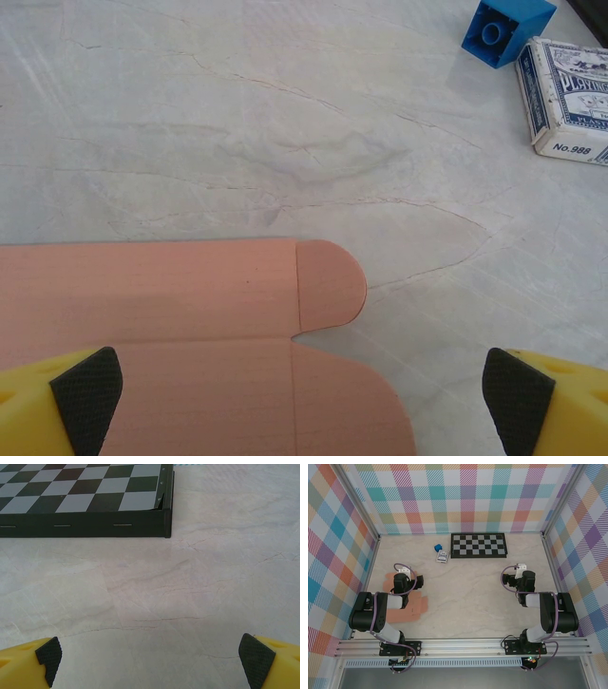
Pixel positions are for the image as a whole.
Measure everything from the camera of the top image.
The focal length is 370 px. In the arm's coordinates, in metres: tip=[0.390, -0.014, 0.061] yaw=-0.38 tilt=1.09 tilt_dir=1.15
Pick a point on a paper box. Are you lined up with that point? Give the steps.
Paper box: at (171, 285)
Going straight down, the gripper lands at: (292, 406)
Error right in the picture ≈ -0.049 m
Error up in the picture ≈ 0.045 m
Picture right, in the arm's axes = (cos(yaw), sin(yaw)) = (cos(-0.38), sin(-0.38)) = (0.929, -0.371)
Picture up, in the arm's axes = (-sin(yaw), cos(yaw)) = (0.371, 0.929)
Move = error right × picture right + error up × picture up = -0.049 × (0.929, -0.371) + 0.045 × (0.371, 0.929) = (-0.029, 0.060) m
New position = tip + move = (0.390, -0.014) + (-0.029, 0.060) = (0.361, 0.046) m
Length of the move = √((-0.029)² + 0.060²) = 0.067 m
Lined up (within 0.02 m)? 0.067 ≥ 0.02, so no
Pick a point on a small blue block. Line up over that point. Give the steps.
Small blue block: at (504, 29)
Going straight down, the gripper lands at: (292, 406)
Error right in the picture ≈ 0.132 m
Error up in the picture ≈ 0.213 m
Picture right, in the arm's axes = (cos(yaw), sin(yaw)) = (cos(-0.38), sin(-0.38)) = (0.929, -0.371)
Picture up, in the arm's axes = (-sin(yaw), cos(yaw)) = (0.371, 0.929)
Move = error right × picture right + error up × picture up = 0.132 × (0.929, -0.371) + 0.213 × (0.371, 0.929) = (0.202, 0.149) m
New position = tip + move = (0.390, -0.014) + (0.202, 0.149) = (0.592, 0.135) m
Length of the move = √(0.202² + 0.149²) = 0.251 m
Lined up before the move (within 0.02 m)? 0.251 ≥ 0.02, so no
